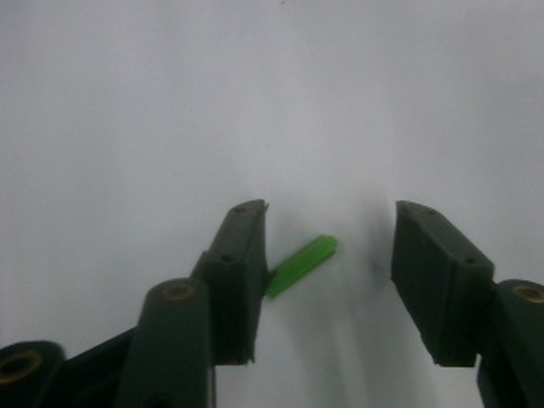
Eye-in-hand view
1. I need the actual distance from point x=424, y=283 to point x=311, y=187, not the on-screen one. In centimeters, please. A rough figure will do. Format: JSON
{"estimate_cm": 5}
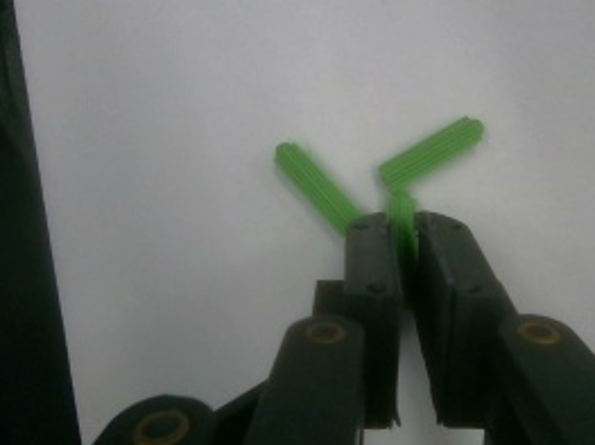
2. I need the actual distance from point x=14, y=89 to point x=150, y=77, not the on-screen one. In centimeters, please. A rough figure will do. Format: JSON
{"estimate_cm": 11}
